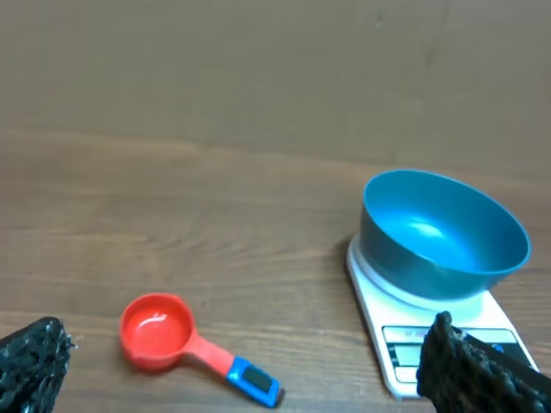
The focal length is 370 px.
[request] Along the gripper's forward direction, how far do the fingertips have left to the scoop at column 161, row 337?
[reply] Around 18.1 cm
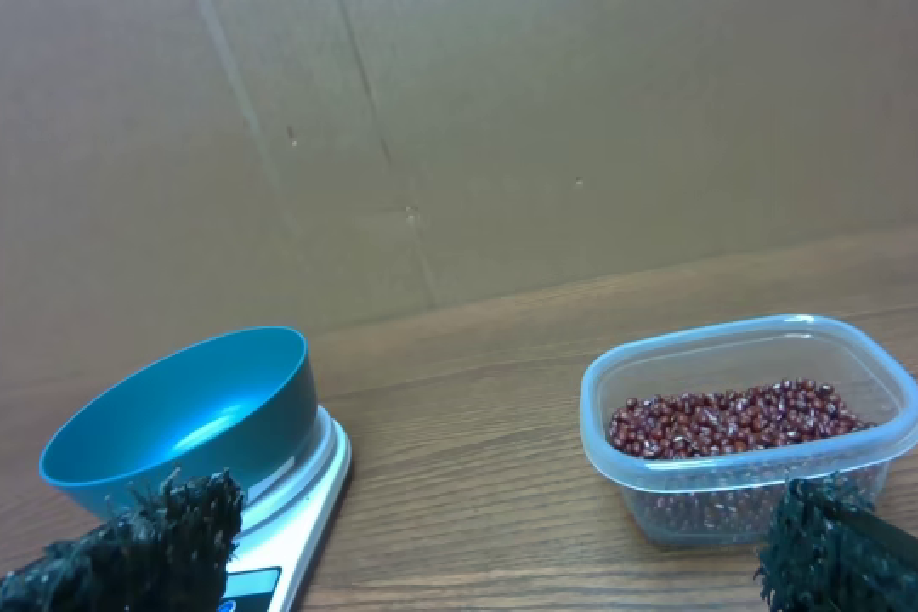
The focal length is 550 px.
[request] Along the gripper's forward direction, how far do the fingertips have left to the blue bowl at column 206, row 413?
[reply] Around 28.5 cm
